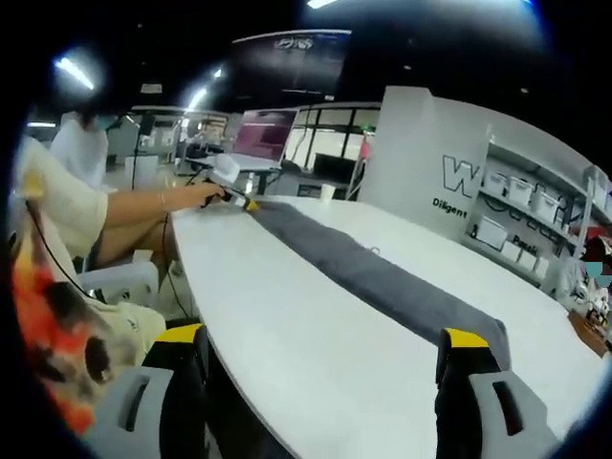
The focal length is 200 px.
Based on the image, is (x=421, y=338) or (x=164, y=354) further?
(x=421, y=338)

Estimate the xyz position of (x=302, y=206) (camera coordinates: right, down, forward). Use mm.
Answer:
(-51, -124, 795)

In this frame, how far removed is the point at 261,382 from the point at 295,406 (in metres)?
0.037

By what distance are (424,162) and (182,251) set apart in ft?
9.574

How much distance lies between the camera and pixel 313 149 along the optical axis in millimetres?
4449

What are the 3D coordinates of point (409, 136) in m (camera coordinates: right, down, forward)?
(1.350, -1.454, 2.426)

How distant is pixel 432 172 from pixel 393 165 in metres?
0.598

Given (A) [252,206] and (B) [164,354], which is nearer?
(B) [164,354]

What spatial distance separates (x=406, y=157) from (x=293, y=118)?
242.5cm

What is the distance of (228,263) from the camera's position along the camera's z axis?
29.7cm

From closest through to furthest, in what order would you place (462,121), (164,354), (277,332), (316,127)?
(164,354)
(277,332)
(462,121)
(316,127)

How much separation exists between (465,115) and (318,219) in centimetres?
285.8

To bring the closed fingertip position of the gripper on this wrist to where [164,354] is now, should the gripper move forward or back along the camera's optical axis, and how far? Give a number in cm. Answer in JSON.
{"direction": "back", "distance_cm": 6.7}

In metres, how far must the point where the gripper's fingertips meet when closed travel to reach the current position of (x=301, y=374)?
0.078

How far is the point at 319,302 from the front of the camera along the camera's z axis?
0.870 feet

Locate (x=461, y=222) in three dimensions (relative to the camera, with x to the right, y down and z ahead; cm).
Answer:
(188.5, -19.6, 212.9)

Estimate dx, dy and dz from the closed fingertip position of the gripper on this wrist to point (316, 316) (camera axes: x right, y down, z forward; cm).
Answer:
(-1.0, 4.3, 10.9)

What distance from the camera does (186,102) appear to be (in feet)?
12.427

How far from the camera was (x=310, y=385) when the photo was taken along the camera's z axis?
0.144 metres

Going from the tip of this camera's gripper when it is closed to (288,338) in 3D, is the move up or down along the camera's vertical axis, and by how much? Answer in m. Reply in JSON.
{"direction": "down", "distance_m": 0.051}

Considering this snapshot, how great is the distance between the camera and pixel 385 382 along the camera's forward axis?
0.155 m

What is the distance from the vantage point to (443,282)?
0.409 m

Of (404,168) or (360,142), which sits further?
(360,142)

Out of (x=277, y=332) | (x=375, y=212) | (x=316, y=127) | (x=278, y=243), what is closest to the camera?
(x=277, y=332)

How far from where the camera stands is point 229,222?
460 mm

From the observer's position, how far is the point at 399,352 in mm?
198

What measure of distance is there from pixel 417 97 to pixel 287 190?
94.58 inches
